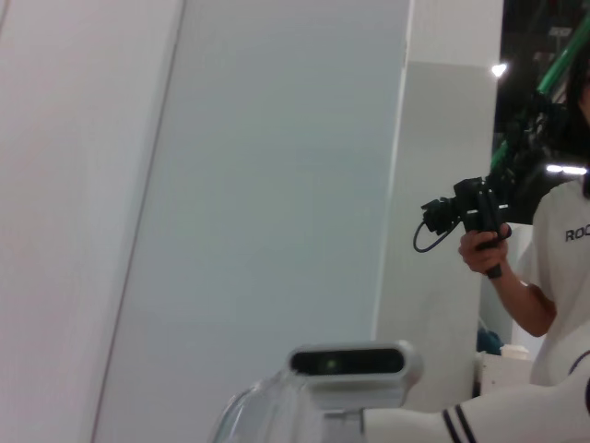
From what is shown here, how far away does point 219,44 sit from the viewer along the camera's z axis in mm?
972

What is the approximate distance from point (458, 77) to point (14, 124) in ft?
5.48

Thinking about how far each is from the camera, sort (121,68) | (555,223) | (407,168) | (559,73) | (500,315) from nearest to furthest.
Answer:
(121,68)
(555,223)
(407,168)
(500,315)
(559,73)

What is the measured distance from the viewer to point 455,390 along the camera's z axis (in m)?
1.73

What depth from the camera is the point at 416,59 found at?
2.01 metres

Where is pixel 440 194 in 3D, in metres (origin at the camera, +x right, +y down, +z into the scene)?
(0.504, -0.100, 1.881)

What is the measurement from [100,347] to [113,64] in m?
0.42

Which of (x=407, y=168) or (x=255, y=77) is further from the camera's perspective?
(x=407, y=168)

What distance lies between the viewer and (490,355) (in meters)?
1.73

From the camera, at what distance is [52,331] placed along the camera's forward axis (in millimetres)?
729

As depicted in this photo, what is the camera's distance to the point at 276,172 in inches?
36.08

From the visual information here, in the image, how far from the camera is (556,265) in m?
1.11

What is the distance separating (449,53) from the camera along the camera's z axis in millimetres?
1999

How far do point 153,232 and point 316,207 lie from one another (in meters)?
0.27

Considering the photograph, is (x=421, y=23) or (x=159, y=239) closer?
(x=159, y=239)

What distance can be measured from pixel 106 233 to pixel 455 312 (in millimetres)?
1265

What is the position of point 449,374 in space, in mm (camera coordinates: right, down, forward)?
(493, 461, 1739)
